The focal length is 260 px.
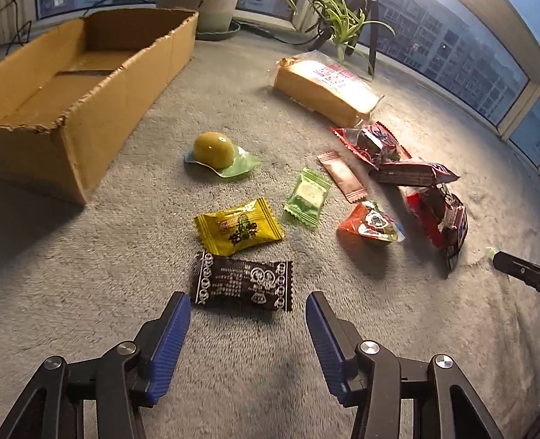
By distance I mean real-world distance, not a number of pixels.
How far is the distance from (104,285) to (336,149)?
8.48 inches

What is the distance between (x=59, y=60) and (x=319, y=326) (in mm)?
372

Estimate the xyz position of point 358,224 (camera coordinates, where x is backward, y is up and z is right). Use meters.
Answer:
(-0.171, -0.003, 0.060)

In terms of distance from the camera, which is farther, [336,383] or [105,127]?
[105,127]

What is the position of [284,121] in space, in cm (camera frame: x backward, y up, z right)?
(-23.9, 9.3, 1.5)

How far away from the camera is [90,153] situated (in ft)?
0.396

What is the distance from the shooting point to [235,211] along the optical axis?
0.151 m

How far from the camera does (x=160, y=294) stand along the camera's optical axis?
121 millimetres

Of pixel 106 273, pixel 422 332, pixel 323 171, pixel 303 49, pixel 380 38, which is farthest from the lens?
pixel 380 38

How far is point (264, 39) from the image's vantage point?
15.67 inches

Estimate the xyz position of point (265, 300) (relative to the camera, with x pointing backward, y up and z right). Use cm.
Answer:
(-12.6, -4.0, -0.2)

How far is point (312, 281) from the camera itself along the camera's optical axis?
0.150 m

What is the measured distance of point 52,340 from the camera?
0.087 m

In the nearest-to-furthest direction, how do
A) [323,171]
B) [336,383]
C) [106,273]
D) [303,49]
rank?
[336,383] → [106,273] → [323,171] → [303,49]

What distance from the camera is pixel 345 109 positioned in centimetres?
24.3

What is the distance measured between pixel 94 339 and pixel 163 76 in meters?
0.214

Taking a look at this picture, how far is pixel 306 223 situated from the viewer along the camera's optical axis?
17.3cm

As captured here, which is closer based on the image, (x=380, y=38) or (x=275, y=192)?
(x=275, y=192)

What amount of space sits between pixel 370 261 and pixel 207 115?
0.177m

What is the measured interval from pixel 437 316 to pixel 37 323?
0.260 metres

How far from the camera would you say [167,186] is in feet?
0.524

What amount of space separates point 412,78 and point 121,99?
0.724m

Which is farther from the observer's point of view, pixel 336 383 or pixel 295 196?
pixel 295 196
